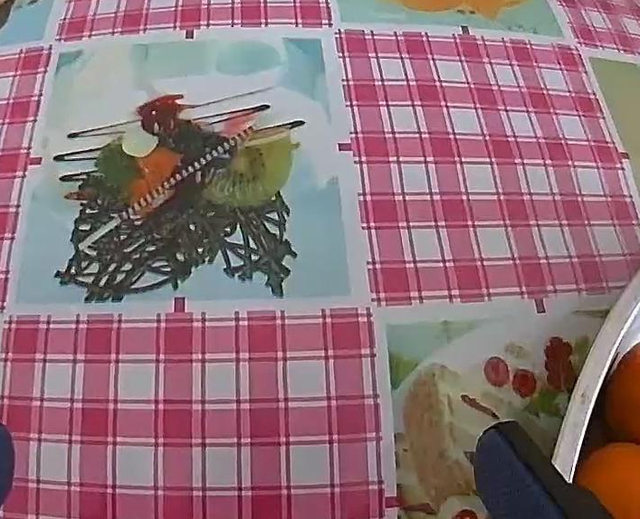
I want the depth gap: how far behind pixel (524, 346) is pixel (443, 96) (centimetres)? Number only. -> 4.0
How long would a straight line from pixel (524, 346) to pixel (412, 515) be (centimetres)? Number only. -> 6.8
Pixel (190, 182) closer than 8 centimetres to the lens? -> no
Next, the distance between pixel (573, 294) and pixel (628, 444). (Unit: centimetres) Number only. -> 6.3
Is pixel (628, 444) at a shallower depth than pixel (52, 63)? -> yes
